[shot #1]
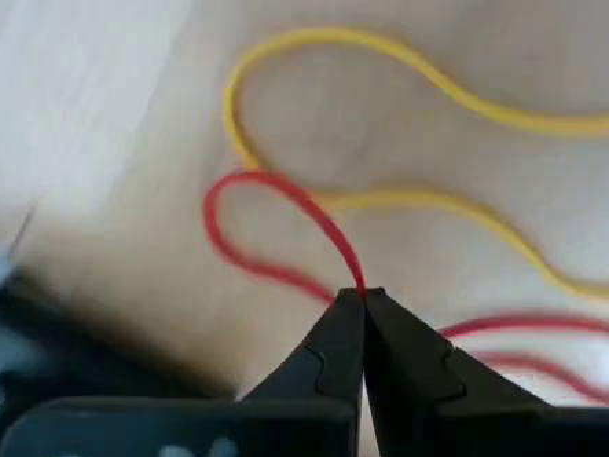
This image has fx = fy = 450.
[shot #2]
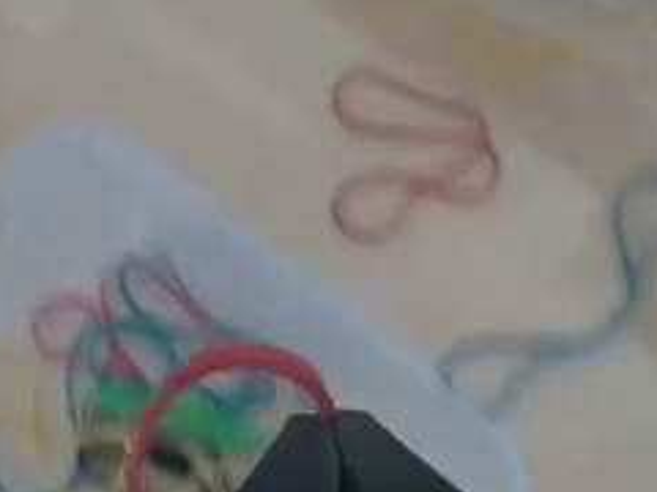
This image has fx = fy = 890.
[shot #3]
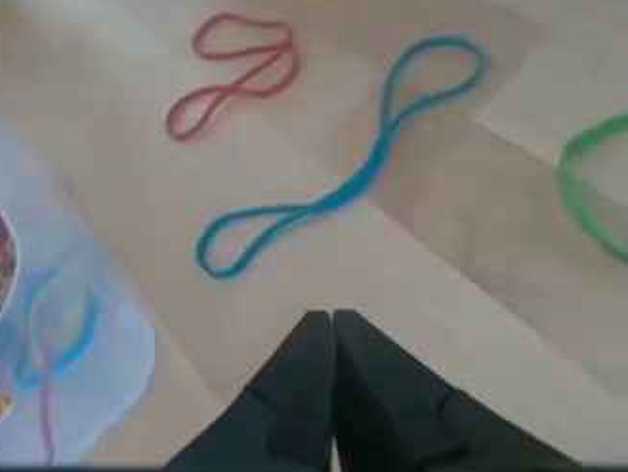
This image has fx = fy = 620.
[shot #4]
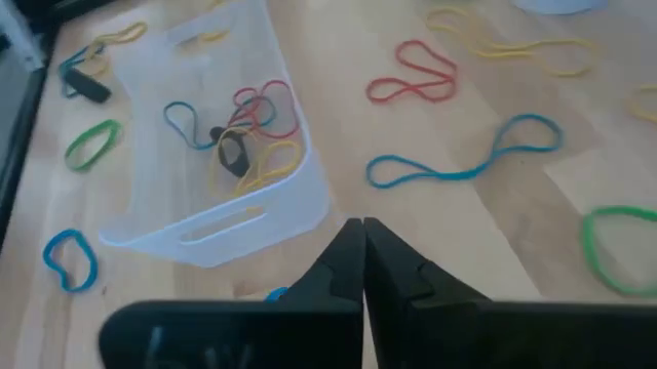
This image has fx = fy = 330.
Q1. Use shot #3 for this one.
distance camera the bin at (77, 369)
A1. I'd say 0.265 metres.

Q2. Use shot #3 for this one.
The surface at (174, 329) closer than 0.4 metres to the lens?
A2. Yes

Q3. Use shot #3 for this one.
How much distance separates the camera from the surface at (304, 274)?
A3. 0.237 metres, roughly.

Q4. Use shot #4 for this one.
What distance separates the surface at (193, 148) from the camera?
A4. Roughly 0.322 metres from the viewpoint.

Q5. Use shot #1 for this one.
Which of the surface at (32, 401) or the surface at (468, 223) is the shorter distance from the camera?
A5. The surface at (468, 223) is the nearer one.

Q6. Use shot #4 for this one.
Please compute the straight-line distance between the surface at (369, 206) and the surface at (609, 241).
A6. Just about 0.147 metres.

